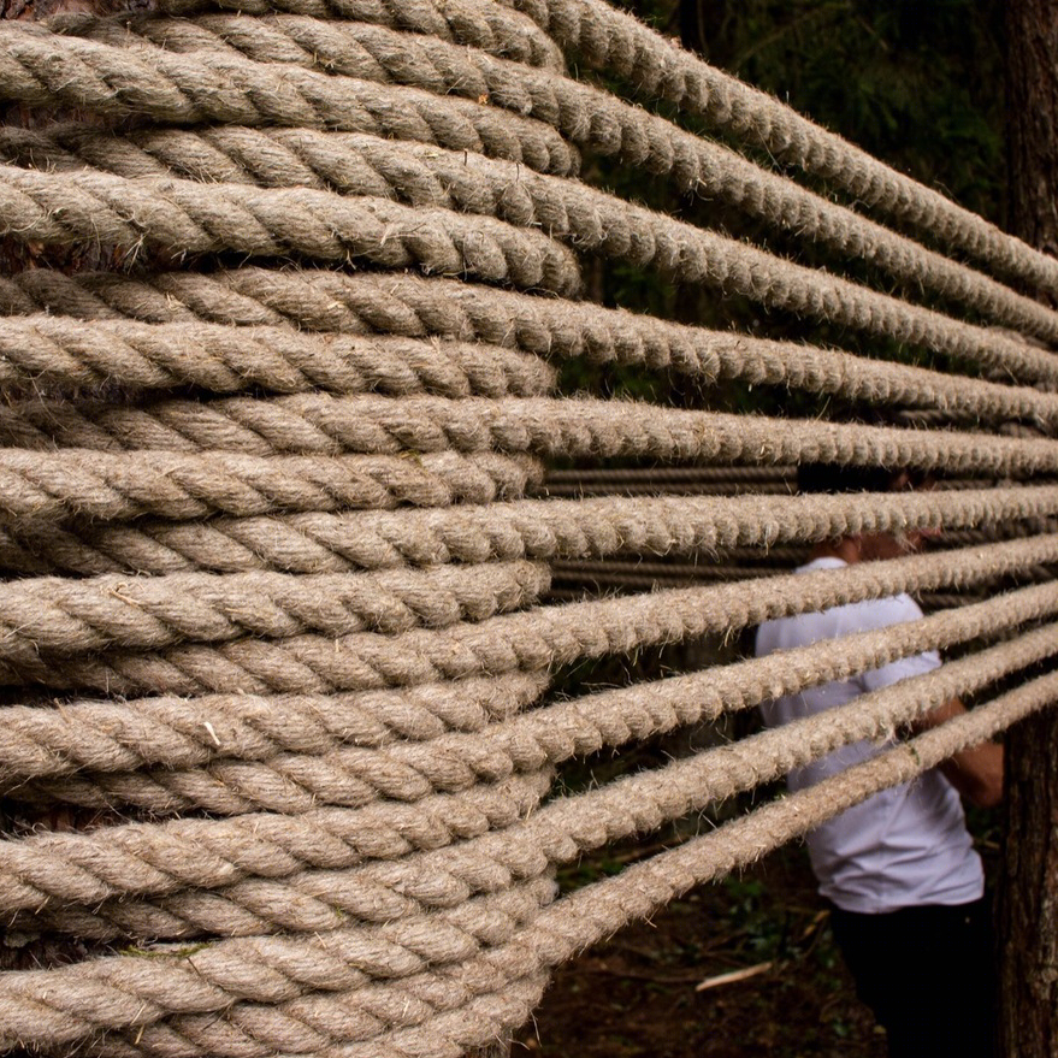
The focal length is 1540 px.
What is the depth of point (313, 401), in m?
1.11
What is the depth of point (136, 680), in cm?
108.2
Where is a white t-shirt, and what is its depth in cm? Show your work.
Location: (894, 817)
Edge pixels: (811, 565), (912, 904)
Apparent span = √((912 − 811)² + (904 − 565)²) = 354 px
Physical span ≈ 60.1 cm
Distance = focal length × physical span / apparent span = 1540 × 60.1 / 354 = 261.5 cm
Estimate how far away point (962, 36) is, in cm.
361.9
